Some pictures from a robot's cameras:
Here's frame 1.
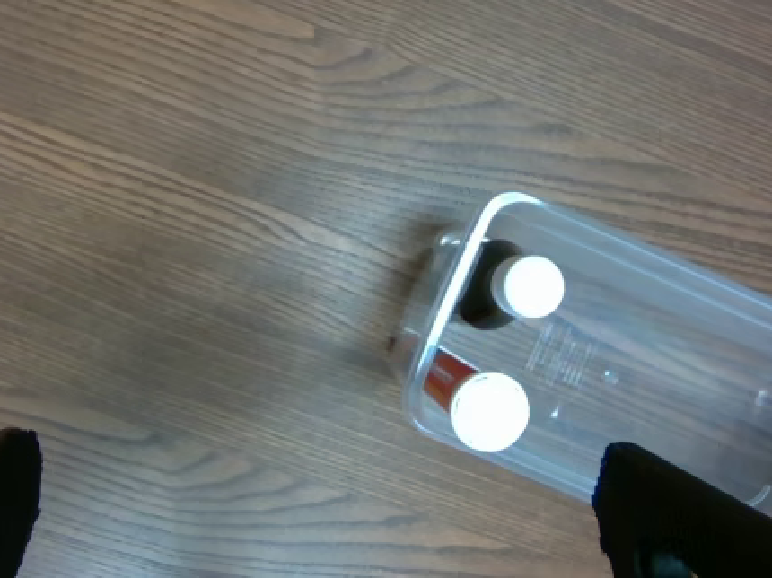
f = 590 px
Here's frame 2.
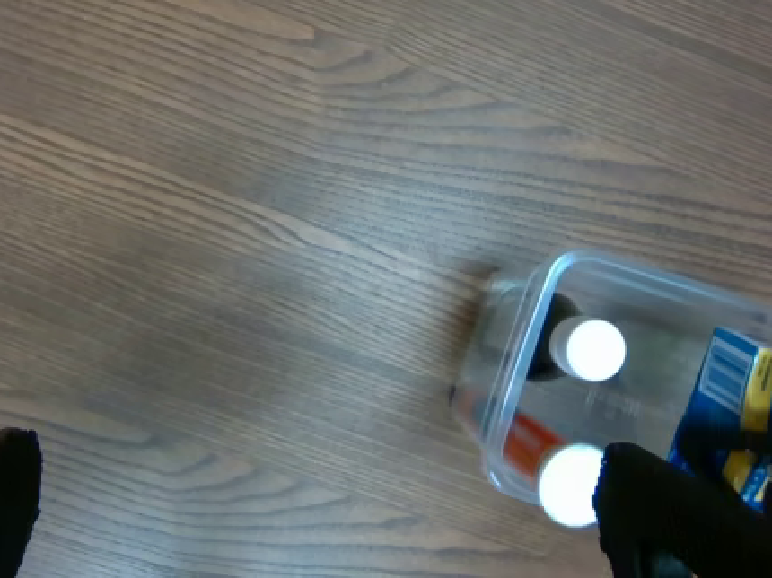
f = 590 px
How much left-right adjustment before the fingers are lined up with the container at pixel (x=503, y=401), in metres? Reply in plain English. It's 0.095 m to the right.
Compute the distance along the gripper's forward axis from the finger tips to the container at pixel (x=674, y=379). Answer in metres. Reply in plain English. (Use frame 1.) Around 0.255 m to go.
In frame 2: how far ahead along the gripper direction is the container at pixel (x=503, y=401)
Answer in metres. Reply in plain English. 0.161 m in the pointing direction.
